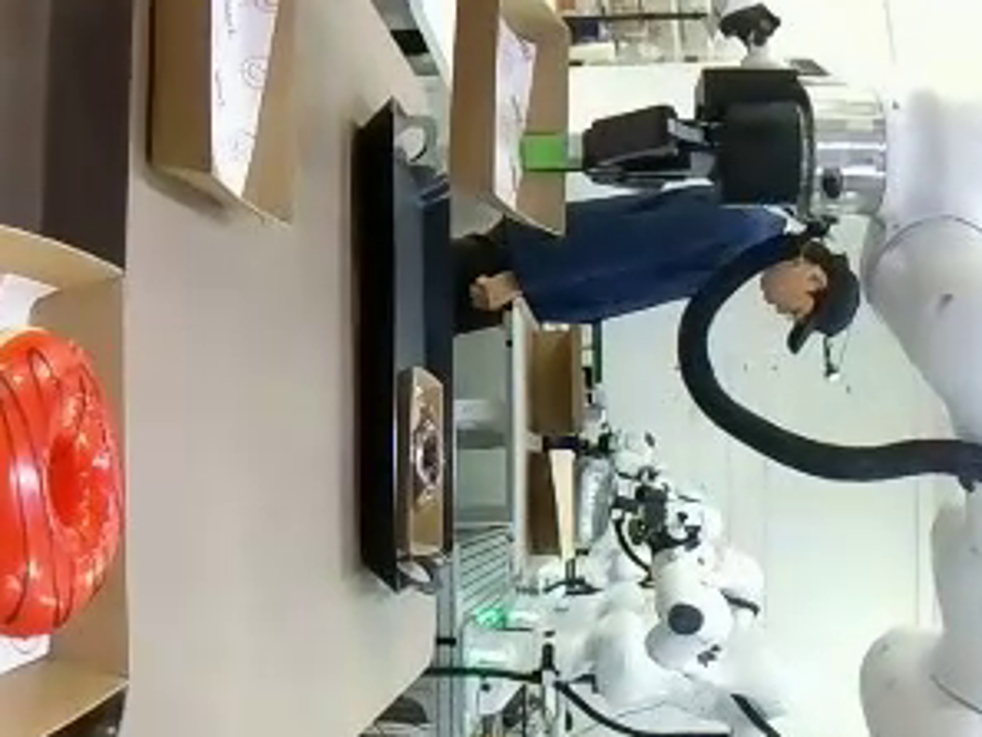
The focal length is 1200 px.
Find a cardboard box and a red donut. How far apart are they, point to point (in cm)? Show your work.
Cardboard box: pixel (24, 705), depth: about 35.0 cm
Red donut: pixel (18, 441), depth: about 32.7 cm
Offset across the image: about 8.0 cm
Depth offset = 35.0 - 32.7 = 2.3 cm
Distance = sqrt(offset across the image^2 + depth offset^2) = sqrt(8.0^2 + 2.3^2) = 8.3 cm
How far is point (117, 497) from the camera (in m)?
0.38
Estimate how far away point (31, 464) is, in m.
0.33
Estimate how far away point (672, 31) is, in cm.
410.9
